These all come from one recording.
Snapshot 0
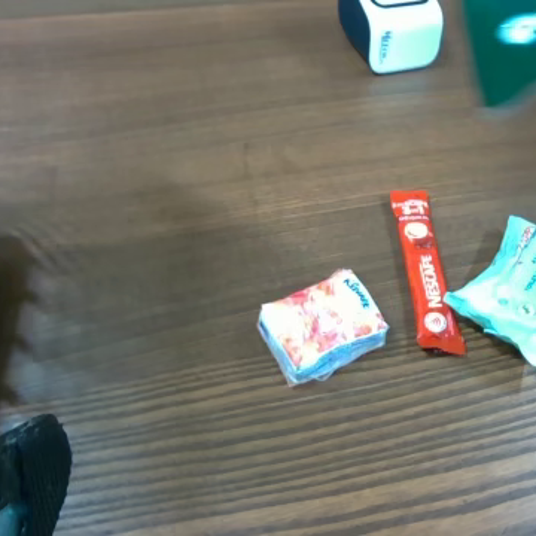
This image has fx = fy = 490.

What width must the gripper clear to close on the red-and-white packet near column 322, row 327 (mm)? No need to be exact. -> 73
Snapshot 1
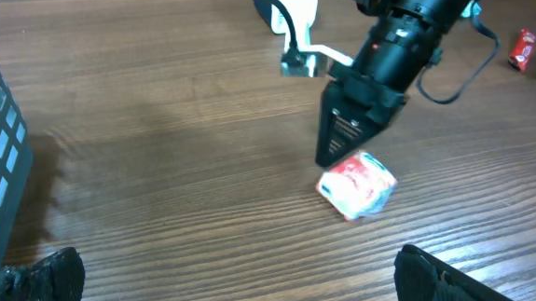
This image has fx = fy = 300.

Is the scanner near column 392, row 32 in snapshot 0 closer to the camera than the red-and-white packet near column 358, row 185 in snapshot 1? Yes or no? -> no
